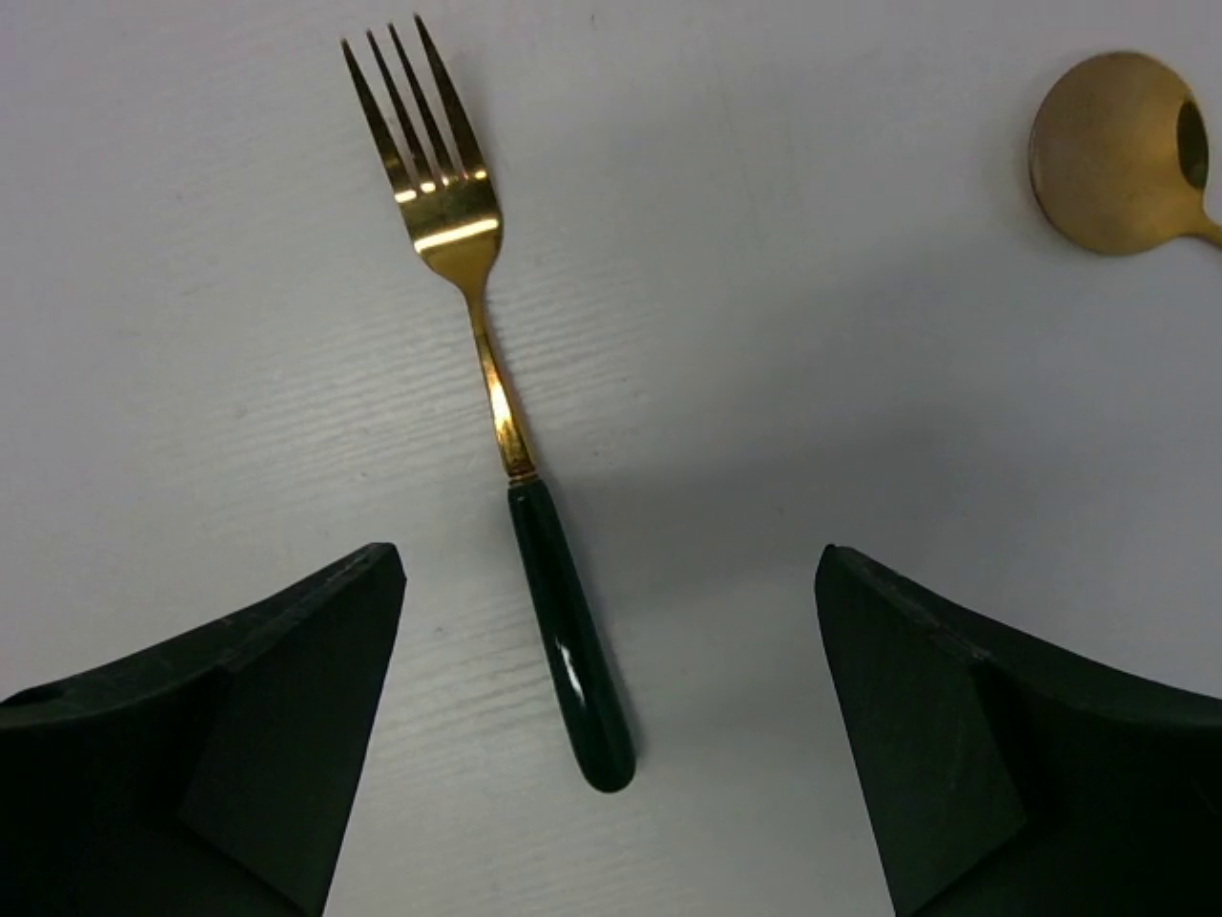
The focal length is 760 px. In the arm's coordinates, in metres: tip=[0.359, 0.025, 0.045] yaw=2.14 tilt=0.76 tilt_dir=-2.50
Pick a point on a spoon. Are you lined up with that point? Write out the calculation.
Spoon: pixel (1119, 153)
Spot straight below the gripper: (618, 521)
Gap right in the image ≈ 0.112 m
Gap up in the image ≈ 0.085 m
Image right, in the arm's axes = (cos(yaw), sin(yaw)) = (cos(2.14), sin(2.14)) = (-0.539, 0.842)
Image up, in the arm's axes = (-sin(yaw), cos(yaw)) = (-0.842, -0.539)
Move = gap right × image right + gap up × image up = 0.112 × (-0.539, 0.842) + 0.085 × (-0.842, -0.539) = (-0.132, 0.048) m
New position = tip + move = (0.359, 0.025) + (-0.132, 0.048) = (0.227, 0.073) m
Length of the move = √((-0.132)² + 0.048²) = 0.140 m
Lined up (within 0.02 m)? 0.140 ≥ 0.02, so no
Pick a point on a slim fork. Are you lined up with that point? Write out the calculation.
Slim fork: pixel (508, 423)
Spot straight below the gripper: (618, 521)
Gap right in the image ≈ -0.027 m
Gap up in the image ≈ 0.025 m
Image right, in the arm's axes = (cos(yaw), sin(yaw)) = (cos(2.14), sin(2.14)) = (-0.539, 0.842)
Image up, in the arm's axes = (-sin(yaw), cos(yaw)) = (-0.842, -0.539)
Move = gap right × image right + gap up × image up = -0.027 × (-0.539, 0.842) + 0.025 × (-0.842, -0.539) = (-0.006, -0.036) m
New position = tip + move = (0.359, 0.025) + (-0.006, -0.036) = (0.353, -0.011) m
Length of the move = √((-0.006)² + (-0.036)²) = 0.036 m
Lined up (within 0.02 m)? 0.036 ≥ 0.02, so no
